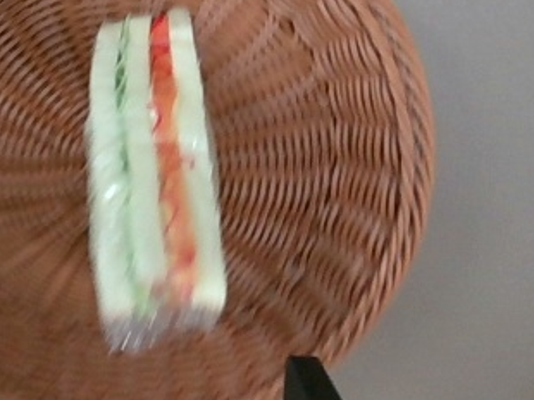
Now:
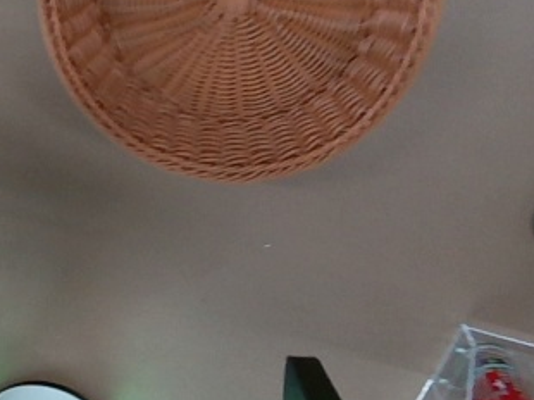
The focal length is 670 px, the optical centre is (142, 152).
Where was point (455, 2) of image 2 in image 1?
[422, 244]
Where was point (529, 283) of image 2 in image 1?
out of view
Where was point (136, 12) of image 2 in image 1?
out of view
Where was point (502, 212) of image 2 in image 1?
out of view
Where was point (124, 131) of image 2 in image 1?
out of view
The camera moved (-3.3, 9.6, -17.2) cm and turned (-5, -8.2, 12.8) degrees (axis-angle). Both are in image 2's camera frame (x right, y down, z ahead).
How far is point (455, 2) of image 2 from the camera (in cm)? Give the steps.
Same point in image 1: (422, 244)
Lens distortion: small
Without the rotation = (422, 244) rotated by (5, 8.2, -12.8) degrees = (549, 110)
Parallax in y = 110 - 2 = 108 px
Pixels from centre = 110 - 152 = -42 px
Depth = (focal length * move down - pixels from centre * move ahead) / parallax = (670 * 9.6 - (-42) * (-17.2)) / 108 = (6432 - 722.4) / 108 = 5709.6 / 108 = 52.9 cm
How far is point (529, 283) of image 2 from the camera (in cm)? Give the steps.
Same point in image 1: out of view, so can't triangulate
Depth: about 61.4 cm
